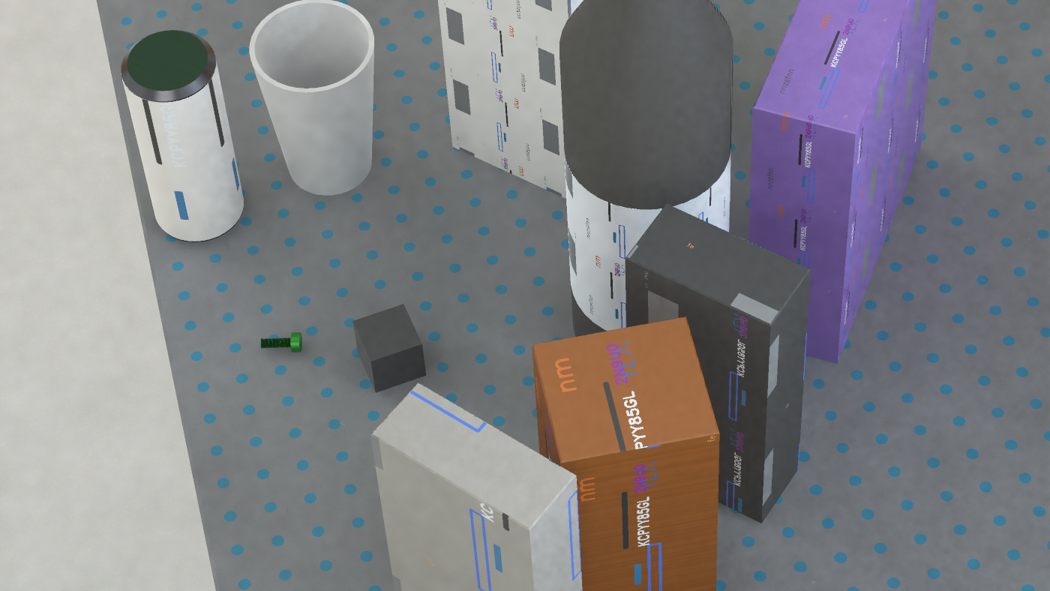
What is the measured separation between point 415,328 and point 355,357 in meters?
0.039

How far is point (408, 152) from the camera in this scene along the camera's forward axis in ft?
5.494

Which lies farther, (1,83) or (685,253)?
(1,83)

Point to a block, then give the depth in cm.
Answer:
(389, 348), 155.0 cm

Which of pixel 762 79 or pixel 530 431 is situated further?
pixel 762 79

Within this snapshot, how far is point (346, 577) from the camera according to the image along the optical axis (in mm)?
1497

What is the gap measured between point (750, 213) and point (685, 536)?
199 millimetres

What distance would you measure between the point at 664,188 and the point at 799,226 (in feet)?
0.307

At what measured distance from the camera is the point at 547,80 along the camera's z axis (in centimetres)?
157.0

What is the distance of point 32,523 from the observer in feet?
7.843

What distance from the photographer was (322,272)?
1623mm

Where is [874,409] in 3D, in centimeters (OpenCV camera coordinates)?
(19.4, 6.4, 154.8)

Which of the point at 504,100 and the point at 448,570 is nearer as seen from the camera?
the point at 448,570

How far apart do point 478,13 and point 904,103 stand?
0.242 m

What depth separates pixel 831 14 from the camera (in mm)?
1456

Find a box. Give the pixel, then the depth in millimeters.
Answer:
(732, 343), 1392 millimeters

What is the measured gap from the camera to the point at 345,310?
63.20 inches

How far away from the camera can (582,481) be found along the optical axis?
1.327 meters

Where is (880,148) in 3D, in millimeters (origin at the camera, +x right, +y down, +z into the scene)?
(191, -79, 1501)
